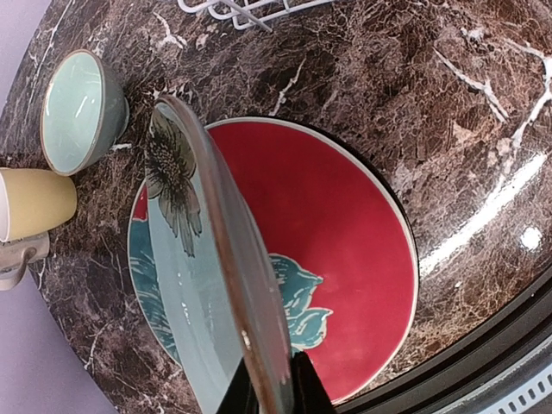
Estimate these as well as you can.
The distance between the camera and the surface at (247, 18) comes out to 21.3 centimetres.
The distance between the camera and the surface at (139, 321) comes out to 29.9 centimetres.
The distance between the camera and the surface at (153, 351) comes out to 29.9 centimetres.
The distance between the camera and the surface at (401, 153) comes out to 18.6 centimetres.
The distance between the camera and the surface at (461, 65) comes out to 16.1 centimetres.
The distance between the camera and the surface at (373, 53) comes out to 18.3 centimetres.
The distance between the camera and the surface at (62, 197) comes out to 29.2 centimetres.
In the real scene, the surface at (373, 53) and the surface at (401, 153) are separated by 7.4 centimetres, point to point.
